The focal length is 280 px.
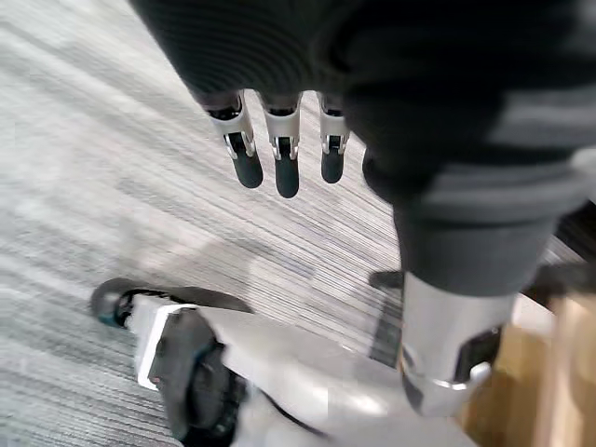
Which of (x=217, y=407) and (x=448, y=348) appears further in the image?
(x=217, y=407)

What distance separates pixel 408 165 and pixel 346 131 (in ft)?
0.35

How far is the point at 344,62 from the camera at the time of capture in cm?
4.7

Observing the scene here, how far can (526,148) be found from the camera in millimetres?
39

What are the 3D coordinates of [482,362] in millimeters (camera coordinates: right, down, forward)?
(39, 29, 62)

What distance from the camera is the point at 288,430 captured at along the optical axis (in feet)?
0.34

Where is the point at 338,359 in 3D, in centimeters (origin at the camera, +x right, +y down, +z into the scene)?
(1.3, 5.1, 11.2)

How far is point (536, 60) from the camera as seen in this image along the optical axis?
35mm

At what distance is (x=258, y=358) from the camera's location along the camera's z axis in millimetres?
117

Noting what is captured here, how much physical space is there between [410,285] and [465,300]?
0.036 ft

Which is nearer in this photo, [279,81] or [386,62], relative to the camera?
[386,62]

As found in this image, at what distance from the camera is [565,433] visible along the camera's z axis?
0.18 meters

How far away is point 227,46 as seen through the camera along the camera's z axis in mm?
56

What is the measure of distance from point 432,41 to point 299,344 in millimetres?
114

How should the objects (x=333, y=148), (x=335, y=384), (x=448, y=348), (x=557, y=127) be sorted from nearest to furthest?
(x=557, y=127), (x=448, y=348), (x=335, y=384), (x=333, y=148)

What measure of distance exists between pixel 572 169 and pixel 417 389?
0.209 ft

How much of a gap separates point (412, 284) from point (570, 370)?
225mm

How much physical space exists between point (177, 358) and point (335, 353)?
0.09 metres

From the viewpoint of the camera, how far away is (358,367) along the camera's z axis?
0.11 meters

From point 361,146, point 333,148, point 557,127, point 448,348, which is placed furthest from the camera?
point 361,146

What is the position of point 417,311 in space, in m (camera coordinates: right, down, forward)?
(0.025, 0.018, 0.063)

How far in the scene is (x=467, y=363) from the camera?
6.2 cm

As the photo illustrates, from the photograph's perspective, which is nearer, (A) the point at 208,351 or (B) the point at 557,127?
(B) the point at 557,127
